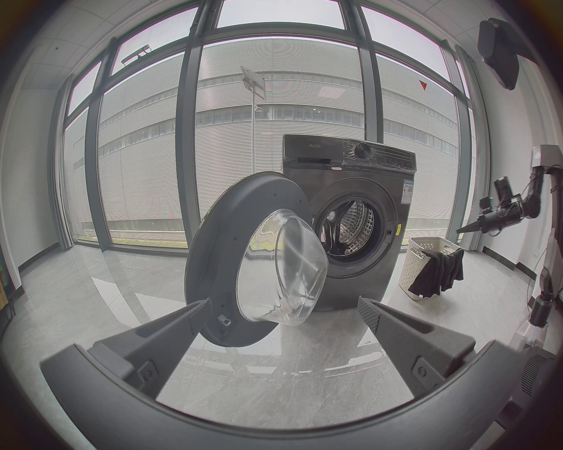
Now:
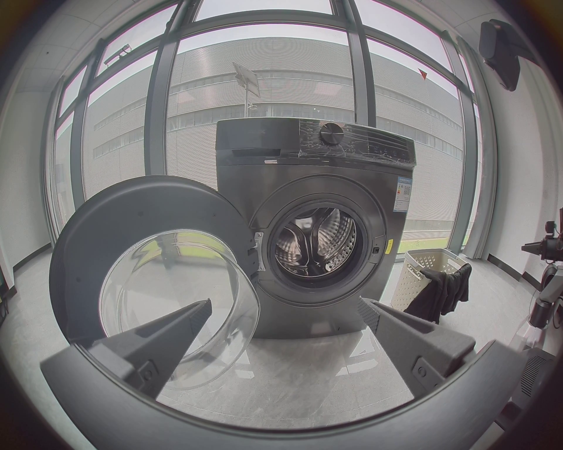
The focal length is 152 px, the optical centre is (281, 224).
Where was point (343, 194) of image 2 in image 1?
[368, 191]
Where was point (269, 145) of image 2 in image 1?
[323, 156]
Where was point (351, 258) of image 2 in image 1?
[370, 239]
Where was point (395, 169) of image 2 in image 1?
[402, 174]
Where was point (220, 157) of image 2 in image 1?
[286, 161]
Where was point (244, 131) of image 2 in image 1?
[305, 144]
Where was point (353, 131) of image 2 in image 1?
[376, 148]
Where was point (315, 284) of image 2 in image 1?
[345, 260]
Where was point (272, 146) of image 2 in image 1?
[325, 157]
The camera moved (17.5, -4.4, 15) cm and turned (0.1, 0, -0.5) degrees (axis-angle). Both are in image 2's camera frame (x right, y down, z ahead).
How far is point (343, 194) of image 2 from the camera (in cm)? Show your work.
Same point in image 1: (368, 191)
Lens distortion: too large to triangulate
Depth ≈ 39.0 cm
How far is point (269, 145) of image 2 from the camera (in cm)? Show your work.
Same point in image 1: (323, 156)
Lens distortion: too large to triangulate
Depth ≈ 33.8 cm
